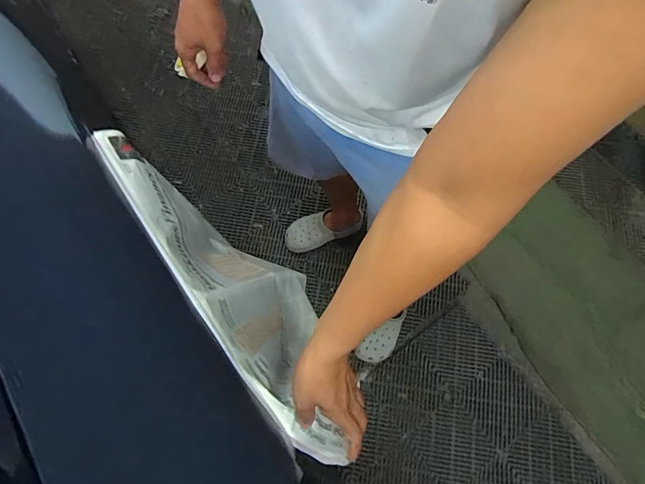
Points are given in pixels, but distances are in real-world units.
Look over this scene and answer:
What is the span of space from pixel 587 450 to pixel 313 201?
3.833 ft

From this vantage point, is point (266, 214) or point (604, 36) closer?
point (604, 36)

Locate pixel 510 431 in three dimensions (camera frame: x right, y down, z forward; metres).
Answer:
(0.579, 0.584, 1.182)

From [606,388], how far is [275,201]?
4.244 feet

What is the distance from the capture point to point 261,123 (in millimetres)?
1554

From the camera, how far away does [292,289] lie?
83.7 cm

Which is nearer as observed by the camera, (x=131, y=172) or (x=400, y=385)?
(x=131, y=172)

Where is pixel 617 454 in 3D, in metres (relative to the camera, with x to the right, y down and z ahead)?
(0.882, 0.635, 1.144)

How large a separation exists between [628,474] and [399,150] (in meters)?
1.26

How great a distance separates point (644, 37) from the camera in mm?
170

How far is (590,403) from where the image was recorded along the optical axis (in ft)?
4.02

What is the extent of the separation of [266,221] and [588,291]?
3.941 ft

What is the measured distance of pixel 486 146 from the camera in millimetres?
245

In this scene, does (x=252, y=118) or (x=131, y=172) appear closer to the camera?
(x=131, y=172)

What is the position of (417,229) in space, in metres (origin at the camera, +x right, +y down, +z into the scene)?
(0.080, -0.011, 0.323)

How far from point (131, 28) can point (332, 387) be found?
1.94 m

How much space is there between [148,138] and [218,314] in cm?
121.1

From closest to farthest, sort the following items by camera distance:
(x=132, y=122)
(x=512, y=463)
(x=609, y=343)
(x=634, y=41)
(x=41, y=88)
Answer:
(x=634, y=41) < (x=41, y=88) < (x=512, y=463) < (x=609, y=343) < (x=132, y=122)

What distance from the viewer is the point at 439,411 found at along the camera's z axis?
1197mm

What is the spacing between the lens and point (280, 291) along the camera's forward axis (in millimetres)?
779

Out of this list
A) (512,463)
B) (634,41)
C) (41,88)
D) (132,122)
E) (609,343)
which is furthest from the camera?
(132,122)

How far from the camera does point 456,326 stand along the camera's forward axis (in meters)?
1.29

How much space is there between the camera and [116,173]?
0.56 metres
